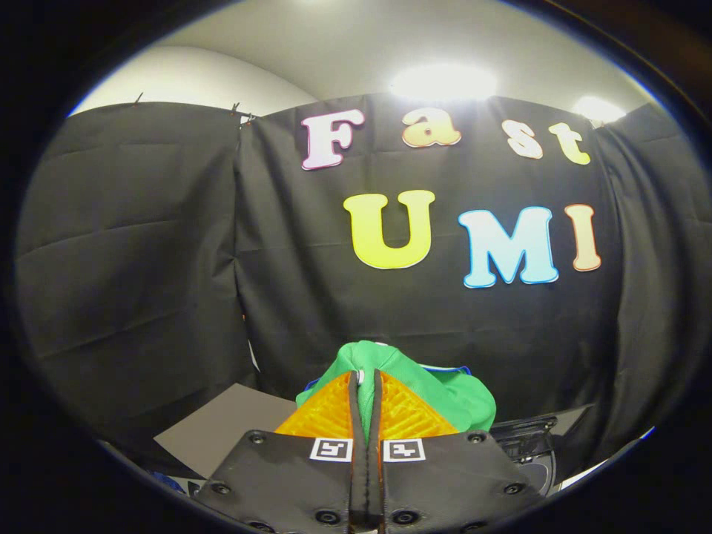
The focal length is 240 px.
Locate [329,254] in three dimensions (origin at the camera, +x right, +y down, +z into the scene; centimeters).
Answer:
(-9.2, -5.2, 83.1)

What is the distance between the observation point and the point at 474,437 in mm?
54

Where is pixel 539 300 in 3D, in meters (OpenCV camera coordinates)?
(0.652, 0.132, 0.657)

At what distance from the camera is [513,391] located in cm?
68.8

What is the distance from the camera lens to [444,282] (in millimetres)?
764

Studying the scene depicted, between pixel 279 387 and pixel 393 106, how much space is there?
1436mm

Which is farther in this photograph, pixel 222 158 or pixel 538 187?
pixel 222 158

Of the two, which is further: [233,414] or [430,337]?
[430,337]

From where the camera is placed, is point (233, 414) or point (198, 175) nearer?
point (233, 414)

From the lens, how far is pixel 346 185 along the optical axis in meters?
0.813

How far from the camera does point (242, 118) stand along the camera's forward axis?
88.6 centimetres

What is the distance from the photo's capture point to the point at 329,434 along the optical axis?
0.070m

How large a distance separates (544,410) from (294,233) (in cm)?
148.9

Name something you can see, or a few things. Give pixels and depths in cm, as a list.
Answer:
- flat grey board (228, 426): 28.6 cm

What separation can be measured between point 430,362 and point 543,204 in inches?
31.27

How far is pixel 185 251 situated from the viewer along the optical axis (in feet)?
2.248

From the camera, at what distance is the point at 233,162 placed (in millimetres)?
849

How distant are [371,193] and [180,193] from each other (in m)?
0.720
